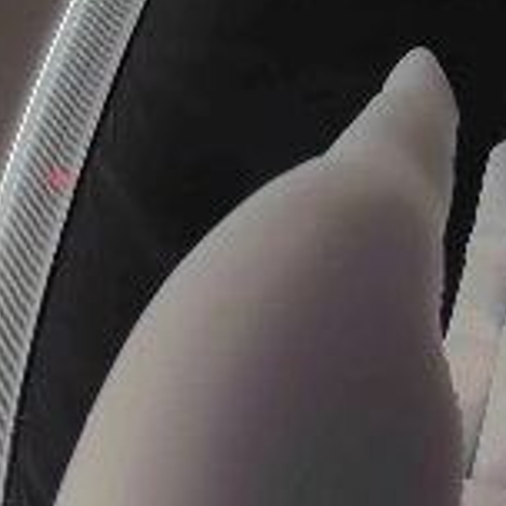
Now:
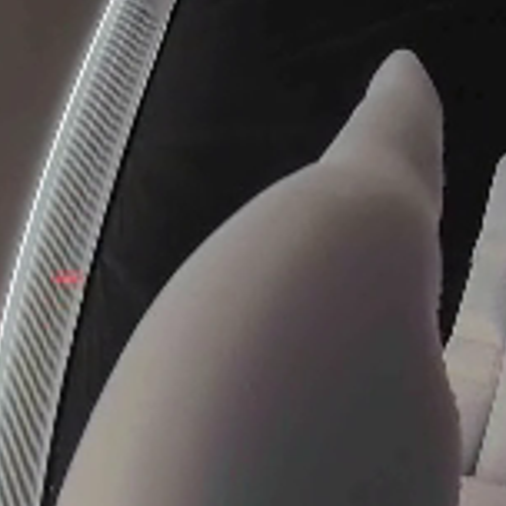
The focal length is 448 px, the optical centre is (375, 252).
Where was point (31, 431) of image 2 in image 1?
[15, 324]
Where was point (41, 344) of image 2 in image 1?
[28, 240]
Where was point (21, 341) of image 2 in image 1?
[10, 235]
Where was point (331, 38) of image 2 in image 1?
out of view
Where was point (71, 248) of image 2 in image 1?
[64, 147]
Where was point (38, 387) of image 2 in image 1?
[23, 283]
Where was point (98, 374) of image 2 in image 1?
[82, 273]
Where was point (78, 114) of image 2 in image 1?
[79, 16]
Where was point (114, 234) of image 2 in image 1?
[107, 138]
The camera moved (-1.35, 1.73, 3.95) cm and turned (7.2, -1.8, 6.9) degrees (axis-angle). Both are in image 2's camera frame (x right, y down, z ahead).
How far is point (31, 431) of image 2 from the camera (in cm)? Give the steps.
Match in image 1: (15, 324)
Lens distortion: too large to triangulate
Depth ≈ 99.4 cm
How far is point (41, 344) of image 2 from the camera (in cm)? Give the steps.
Match in image 1: (28, 240)
Lens distortion: too large to triangulate
Depth ≈ 105.8 cm
